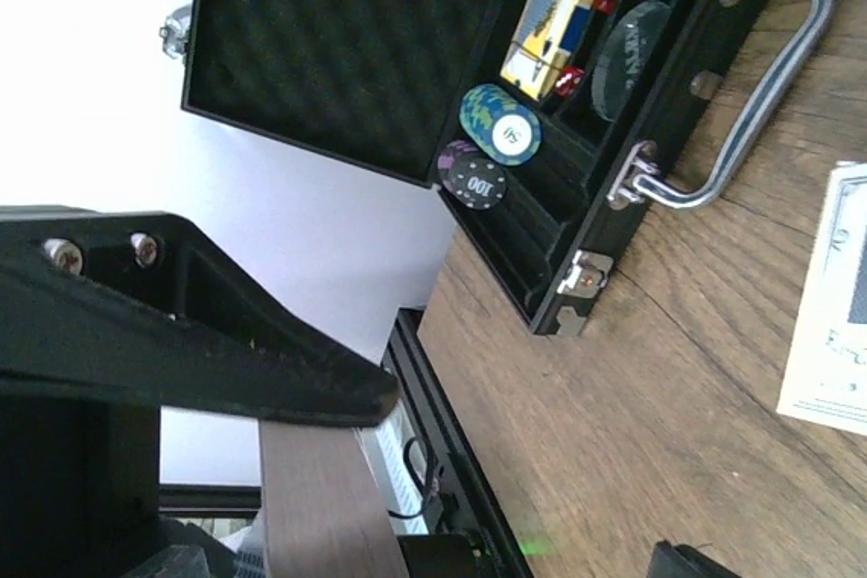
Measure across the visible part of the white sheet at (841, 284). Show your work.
Physical size ≈ 9.2 cm
Endpoints: (841, 163), (841, 429)
Size in the image = 429 - 163 = 266 px
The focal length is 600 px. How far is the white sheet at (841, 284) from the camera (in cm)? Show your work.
Distance = focal length * physical size / size in the image = 600 * 9.2 / 266 = 20.8 cm
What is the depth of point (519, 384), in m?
0.413
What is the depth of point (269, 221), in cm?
55.0
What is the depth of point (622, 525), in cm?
30.9
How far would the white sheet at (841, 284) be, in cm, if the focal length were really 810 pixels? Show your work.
Distance = focal length * physical size / size in the image = 810 * 9.2 / 266 = 28.0 cm
